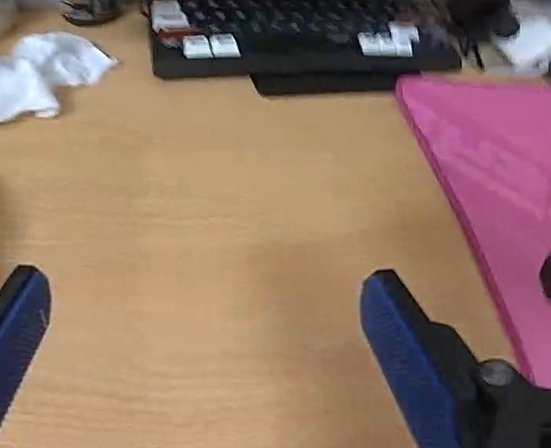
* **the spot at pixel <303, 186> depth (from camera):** 0.33 m.
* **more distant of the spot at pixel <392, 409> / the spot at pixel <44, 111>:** The spot at pixel <44, 111>.
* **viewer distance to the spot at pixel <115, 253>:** 0.27 m.
